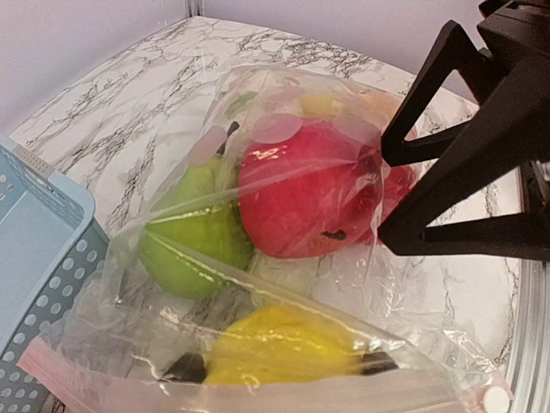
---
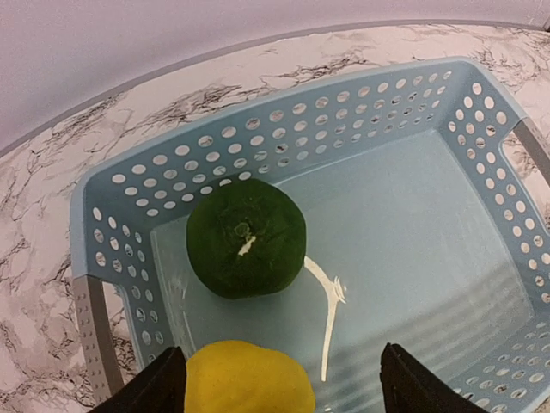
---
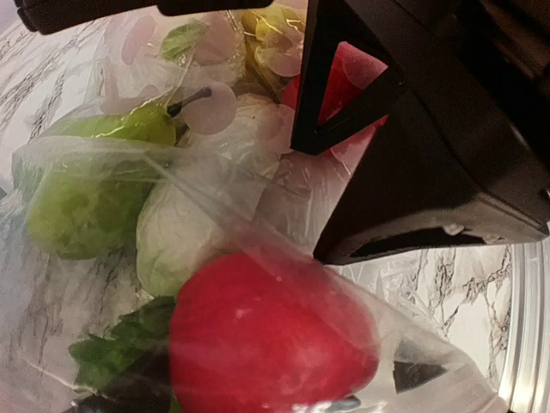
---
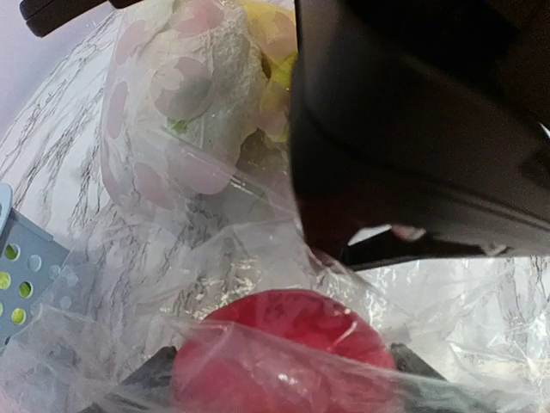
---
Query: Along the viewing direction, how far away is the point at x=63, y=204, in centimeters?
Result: 20.0 cm
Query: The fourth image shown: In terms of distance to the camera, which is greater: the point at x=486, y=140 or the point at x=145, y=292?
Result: the point at x=145, y=292
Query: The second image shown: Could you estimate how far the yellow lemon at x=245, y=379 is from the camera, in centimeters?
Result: 12.5 cm
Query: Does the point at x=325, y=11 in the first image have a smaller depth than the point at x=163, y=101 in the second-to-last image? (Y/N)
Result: N
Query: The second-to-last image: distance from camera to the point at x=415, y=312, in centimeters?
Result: 15.0 cm
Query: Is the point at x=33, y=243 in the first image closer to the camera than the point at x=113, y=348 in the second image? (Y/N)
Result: N
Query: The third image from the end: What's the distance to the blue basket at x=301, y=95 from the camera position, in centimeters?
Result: 16.0 cm
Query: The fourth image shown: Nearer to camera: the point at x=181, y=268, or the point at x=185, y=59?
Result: the point at x=185, y=59
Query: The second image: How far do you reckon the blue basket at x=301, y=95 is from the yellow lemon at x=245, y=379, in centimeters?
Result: 15.5 cm
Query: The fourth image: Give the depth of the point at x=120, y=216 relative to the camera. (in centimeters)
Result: 18.2 cm
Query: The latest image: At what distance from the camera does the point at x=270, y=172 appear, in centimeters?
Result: 17.1 cm
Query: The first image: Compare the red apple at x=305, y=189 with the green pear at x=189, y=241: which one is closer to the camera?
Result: the red apple
